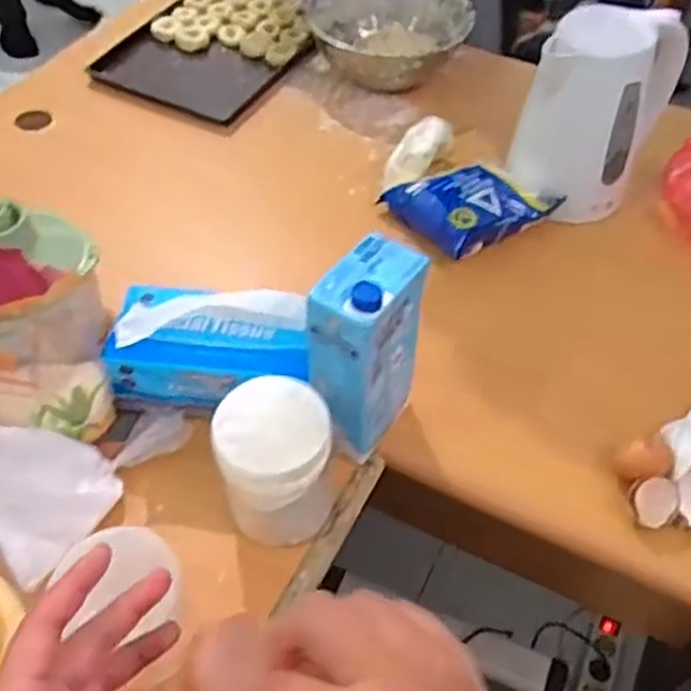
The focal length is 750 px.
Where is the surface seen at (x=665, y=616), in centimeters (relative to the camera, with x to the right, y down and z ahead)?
(53.8, 45.5, 125.3)

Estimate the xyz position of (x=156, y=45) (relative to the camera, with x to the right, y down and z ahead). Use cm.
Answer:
(-28.4, -45.1, 114.2)

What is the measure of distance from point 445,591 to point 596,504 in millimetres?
735

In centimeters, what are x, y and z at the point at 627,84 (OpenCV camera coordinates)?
(30.5, -28.3, 80.9)

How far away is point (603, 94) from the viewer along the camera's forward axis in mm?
819

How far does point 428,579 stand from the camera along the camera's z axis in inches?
53.82

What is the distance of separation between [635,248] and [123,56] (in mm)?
776

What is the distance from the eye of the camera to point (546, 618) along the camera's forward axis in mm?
1328

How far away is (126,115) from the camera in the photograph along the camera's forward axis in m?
1.056

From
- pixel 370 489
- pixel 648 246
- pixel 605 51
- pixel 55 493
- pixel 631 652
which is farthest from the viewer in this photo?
pixel 631 652

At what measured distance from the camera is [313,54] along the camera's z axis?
1130 millimetres

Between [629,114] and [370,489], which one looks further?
[629,114]

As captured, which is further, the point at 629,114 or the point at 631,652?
the point at 631,652

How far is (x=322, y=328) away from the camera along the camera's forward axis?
58.6 centimetres

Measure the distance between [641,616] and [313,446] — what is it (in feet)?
3.148

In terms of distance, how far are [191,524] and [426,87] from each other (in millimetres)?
750

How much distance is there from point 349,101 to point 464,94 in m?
0.185

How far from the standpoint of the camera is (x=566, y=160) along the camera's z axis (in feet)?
2.866

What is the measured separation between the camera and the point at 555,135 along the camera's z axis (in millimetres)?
863

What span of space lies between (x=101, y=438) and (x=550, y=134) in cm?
59.0

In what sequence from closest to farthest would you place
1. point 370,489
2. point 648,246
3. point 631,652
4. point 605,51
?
point 370,489 < point 605,51 < point 648,246 < point 631,652

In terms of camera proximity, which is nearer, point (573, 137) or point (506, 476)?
point (506, 476)

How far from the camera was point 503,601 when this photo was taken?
1352 mm
